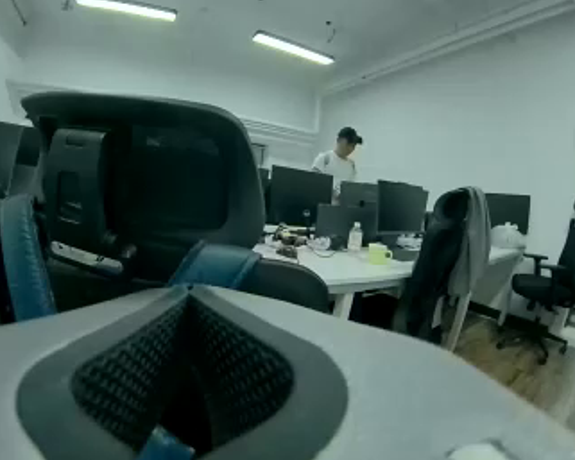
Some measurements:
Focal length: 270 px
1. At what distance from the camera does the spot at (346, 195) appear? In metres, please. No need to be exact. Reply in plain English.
In camera coordinates, the spot at (346, 195) has a depth of 2.04 metres.
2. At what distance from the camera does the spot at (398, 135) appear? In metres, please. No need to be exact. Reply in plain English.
Seen from the camera, the spot at (398, 135) lies at a depth of 3.24 metres.
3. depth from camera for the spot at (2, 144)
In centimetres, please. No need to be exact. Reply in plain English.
The range from the camera to the spot at (2, 144) is 68 centimetres.
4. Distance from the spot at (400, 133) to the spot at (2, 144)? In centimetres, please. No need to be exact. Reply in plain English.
A straight line from the spot at (2, 144) to the spot at (400, 133) would be 370 centimetres long.
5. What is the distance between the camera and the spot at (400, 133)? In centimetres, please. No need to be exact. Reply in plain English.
In this image, the depth of the spot at (400, 133) is roughly 322 centimetres.
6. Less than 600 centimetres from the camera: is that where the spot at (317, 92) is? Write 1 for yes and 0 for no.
1
